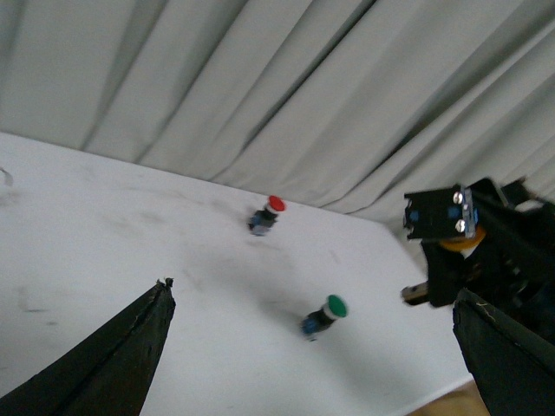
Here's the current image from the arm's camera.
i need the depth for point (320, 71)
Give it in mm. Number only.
552
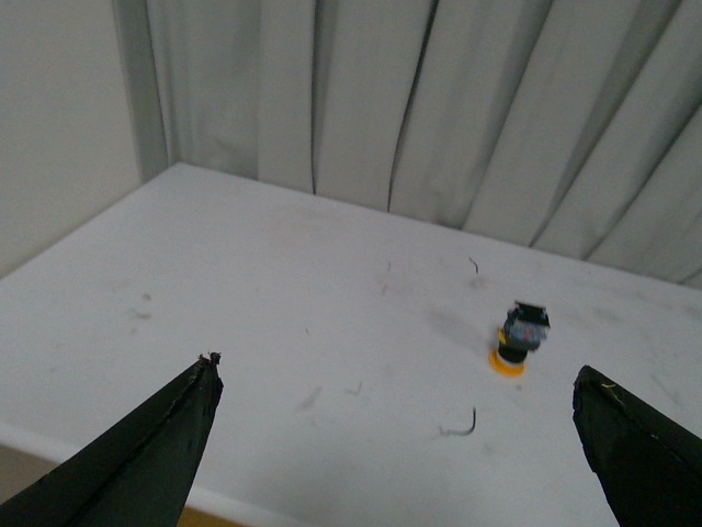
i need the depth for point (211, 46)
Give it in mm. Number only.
575
